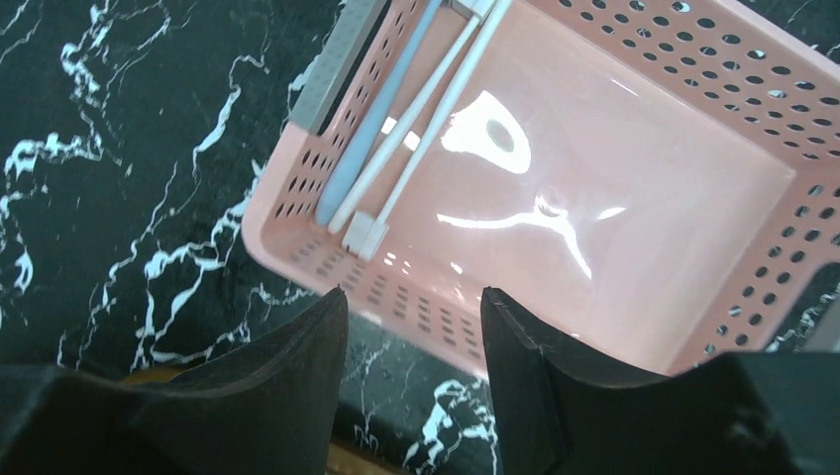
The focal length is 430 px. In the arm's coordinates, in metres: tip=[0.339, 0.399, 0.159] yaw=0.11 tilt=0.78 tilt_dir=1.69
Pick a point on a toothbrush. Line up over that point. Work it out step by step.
Toothbrush: at (357, 150)
Spot straight below the gripper: (409, 249)
Error right in the picture: about -0.031 m
Error up in the picture: about 0.063 m
Picture right, in the arm's axes = (cos(yaw), sin(yaw)) = (cos(0.11), sin(0.11)) = (0.994, 0.110)
Picture up, in the arm's axes = (-sin(yaw), cos(yaw)) = (-0.110, 0.994)
Move = error right * picture right + error up * picture up = -0.031 * (0.994, 0.110) + 0.063 * (-0.110, 0.994) = (-0.038, 0.059) m
New position = tip + move = (0.339, 0.399) + (-0.038, 0.059) = (0.301, 0.458) m
Length of the move = sqrt((-0.038)^2 + 0.059^2) = 0.070 m
Lined up before the move (within 0.02 m)? 0.070 >= 0.02, so no
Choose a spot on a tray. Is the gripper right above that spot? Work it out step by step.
Tray: at (622, 192)
Spot straight below the gripper: (409, 249)
Error right in the picture: about 0.141 m
Error up in the picture: about 0.037 m
Picture right, in the arm's axes = (cos(yaw), sin(yaw)) = (cos(0.11), sin(0.11)) = (0.994, 0.110)
Picture up, in the arm's axes = (-sin(yaw), cos(yaw)) = (-0.110, 0.994)
Move = error right * picture right + error up * picture up = 0.141 * (0.994, 0.110) + 0.037 * (-0.110, 0.994) = (0.136, 0.052) m
New position = tip + move = (0.339, 0.399) + (0.136, 0.052) = (0.475, 0.451) m
Length of the move = sqrt(0.136^2 + 0.052^2) = 0.146 m
Lined up (within 0.02 m)? 0.146 >= 0.02, so no
